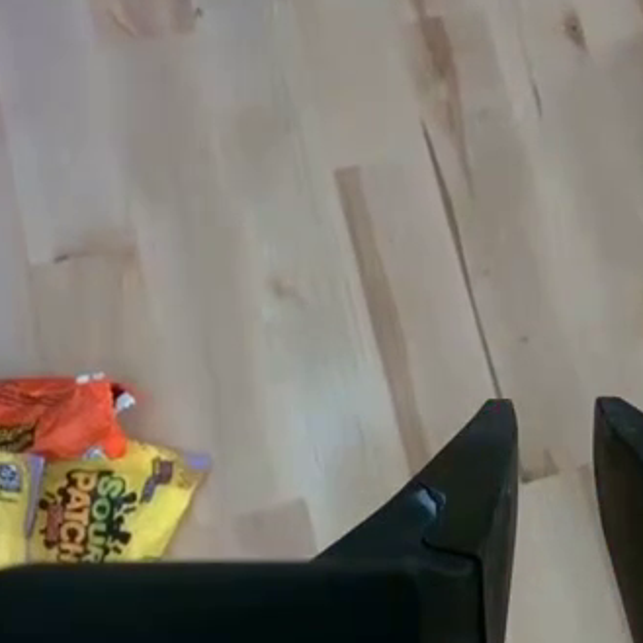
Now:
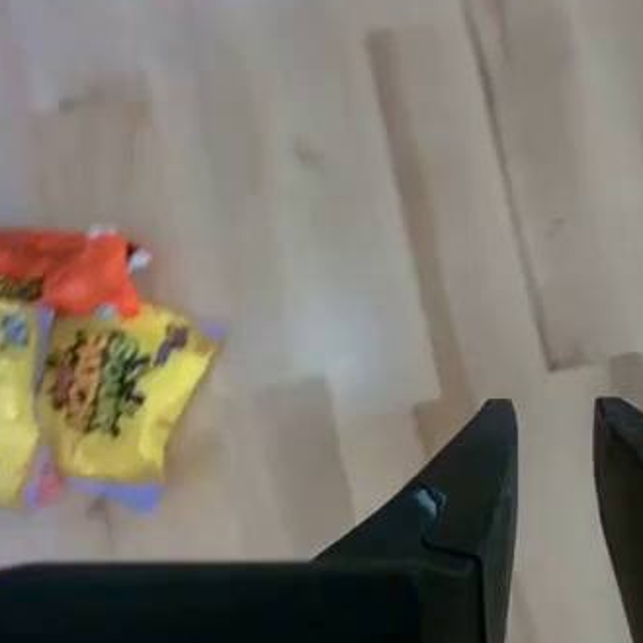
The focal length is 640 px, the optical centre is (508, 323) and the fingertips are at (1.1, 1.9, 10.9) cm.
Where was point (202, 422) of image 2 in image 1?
[187, 553]
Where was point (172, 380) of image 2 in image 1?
[158, 515]
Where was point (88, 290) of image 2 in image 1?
[78, 433]
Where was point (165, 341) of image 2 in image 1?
[151, 475]
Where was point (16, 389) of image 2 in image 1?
[9, 533]
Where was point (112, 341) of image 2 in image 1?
[100, 480]
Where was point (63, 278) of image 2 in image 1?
[54, 424]
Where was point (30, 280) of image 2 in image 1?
[23, 428]
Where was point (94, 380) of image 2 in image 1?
[84, 519]
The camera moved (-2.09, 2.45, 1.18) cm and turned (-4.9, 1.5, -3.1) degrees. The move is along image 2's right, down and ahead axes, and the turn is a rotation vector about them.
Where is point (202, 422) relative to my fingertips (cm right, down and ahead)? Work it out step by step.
Match in image 1: (187, 553)
Lens distortion: small
Without the rotation = (187, 553) rotated by (4.9, -1.5, 3.1) degrees = (164, 478)
Shift in y = 478 - 422 = 56 px
Pixels from centre = 478 - 323 = 155 px
Depth = (focal length · move down - pixels from centre · move ahead) / shift = (640 · 2.45 - 155 · 1.18) / 56 = (1568 - 182.9) / 56 = 1385.1 / 56 = 24.7 cm
Right of the camera ≈ -12.0 cm
Down from the camera ≈ 3.9 cm
Offset = (right, down, depth) - fingertips = (-12.0, 3.9, 24.7) - (1.1, 1.9, 10.9) = (-13.1, 2.0, 13.8) cm
Between the fingers? no
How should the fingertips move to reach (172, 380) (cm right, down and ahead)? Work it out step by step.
Match in image 1: (158, 515)
Lens distortion: small
Without the rotation = (158, 515) rotated by (4.9, -1.5, 3.1) degrees = (135, 440)
Shift in y = 440 - 380 = 60 px
Pixels from centre = 440 - 323 = 117 px
Depth = (focal length · move down - pixels from centre · move ahead) / shift = (640 · 2.45 - 117 · 1.18) / 60 = (1568 - 138.06) / 60 = 1429.94 / 60 = 23.8 cm
Right of the camera = (x - centre x) · depth / focal length = (172 - 508) · 23.8 / 640 = -12.5 cm
Down from the camera = (y - centre y) · depth / focal length = (380 - 323) · 23.8 / 640 = 2.1 cm
Offset = (right, down, depth) - fingertips = (-12.5, 2.1, 23.8) - (1.1, 1.9, 10.9) = (-13.6, 0.2, 12.9) cm
Between the fingers? no
